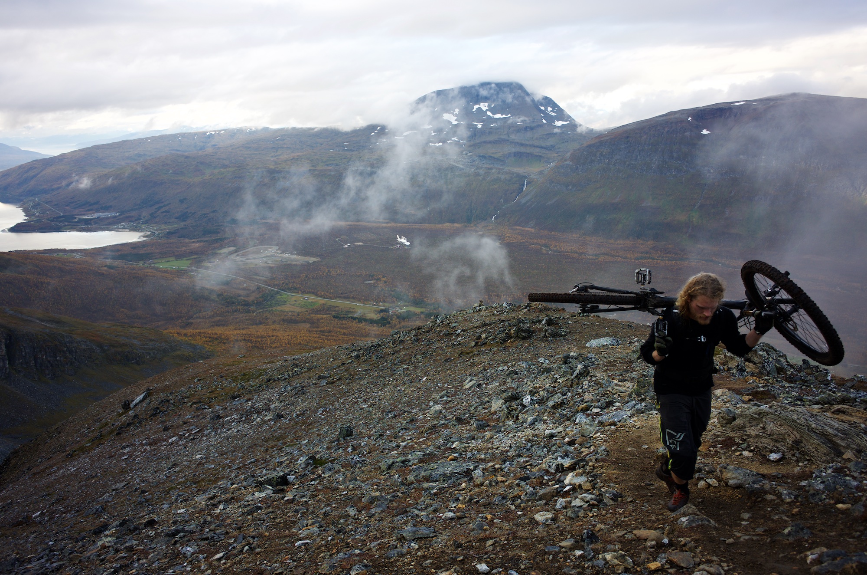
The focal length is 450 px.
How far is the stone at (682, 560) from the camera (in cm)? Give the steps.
Edges: (667, 558), (694, 560)
Actual size: about 31.1 cm
Apparent size = sqrt((694 - 667)^2 + (560 - 558)^2) = 27 px
Distance from the camera = focal length * actual size / apparent size = 450 * 31.1 / 27 = 518.3 cm
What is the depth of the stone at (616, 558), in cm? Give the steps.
Edges: (599, 555), (631, 560)
Actual size: about 41.4 cm
Apparent size = sqrt((631 - 599)^2 + (560 - 555)^2) = 32 px
Distance from the camera = focal length * actual size / apparent size = 450 * 41.4 / 32 = 582.2 cm
